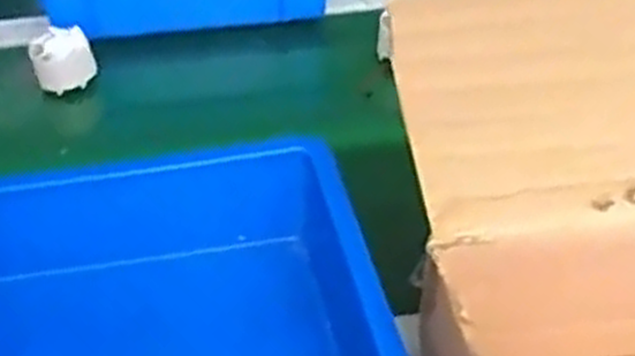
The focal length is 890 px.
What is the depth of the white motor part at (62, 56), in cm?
77.8
